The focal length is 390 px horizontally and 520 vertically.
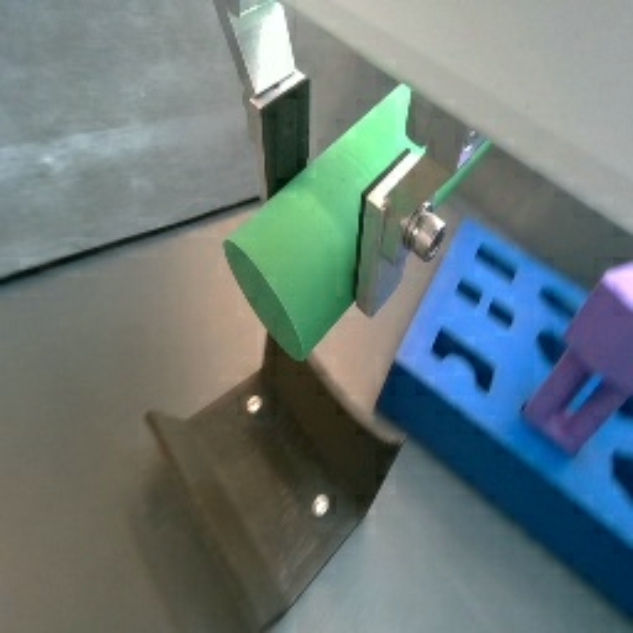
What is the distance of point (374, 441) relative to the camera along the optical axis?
0.796 ft

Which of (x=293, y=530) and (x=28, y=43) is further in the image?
(x=28, y=43)

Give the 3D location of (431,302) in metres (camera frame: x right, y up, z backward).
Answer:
(0.112, 0.009, -0.353)

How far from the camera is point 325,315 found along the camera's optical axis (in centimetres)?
13.2

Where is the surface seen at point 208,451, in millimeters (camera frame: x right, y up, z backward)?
(-71, -72, -273)

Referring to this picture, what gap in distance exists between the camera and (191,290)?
365 mm

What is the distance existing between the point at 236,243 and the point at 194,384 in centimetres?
20.2

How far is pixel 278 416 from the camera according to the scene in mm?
301

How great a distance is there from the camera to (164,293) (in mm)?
357

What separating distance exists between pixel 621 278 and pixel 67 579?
0.36m

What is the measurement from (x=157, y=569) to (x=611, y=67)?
264 millimetres

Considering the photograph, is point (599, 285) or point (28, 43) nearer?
point (599, 285)

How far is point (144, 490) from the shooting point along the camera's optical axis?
0.26m

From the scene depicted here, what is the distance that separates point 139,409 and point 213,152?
242 mm

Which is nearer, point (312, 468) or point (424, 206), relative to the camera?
point (424, 206)

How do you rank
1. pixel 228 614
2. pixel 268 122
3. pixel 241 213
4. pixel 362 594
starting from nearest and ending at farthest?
pixel 268 122 → pixel 228 614 → pixel 362 594 → pixel 241 213

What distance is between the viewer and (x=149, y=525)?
0.24 m

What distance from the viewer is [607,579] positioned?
0.28m

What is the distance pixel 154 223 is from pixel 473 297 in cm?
32.6

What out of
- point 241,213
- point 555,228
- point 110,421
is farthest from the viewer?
point 555,228

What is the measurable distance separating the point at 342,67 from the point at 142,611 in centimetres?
55.1

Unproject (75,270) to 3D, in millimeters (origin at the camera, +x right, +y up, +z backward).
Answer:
(-212, 31, -347)

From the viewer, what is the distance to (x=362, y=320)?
395mm
